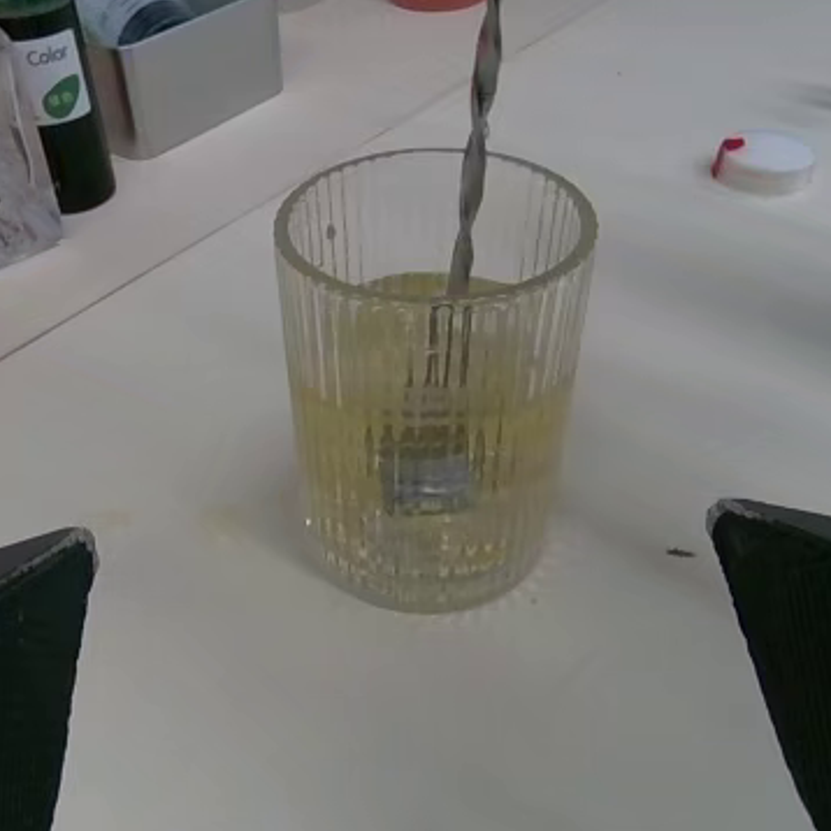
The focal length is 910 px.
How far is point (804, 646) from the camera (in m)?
0.084
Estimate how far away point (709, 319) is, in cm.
31.8
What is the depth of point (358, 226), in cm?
22.3
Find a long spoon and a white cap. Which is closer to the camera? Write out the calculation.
Long spoon: at (472, 163), depth: about 22.3 cm
White cap: at (767, 163), depth: about 37.5 cm
Compare the depths: 22.3 < 37.5
Answer: long spoon
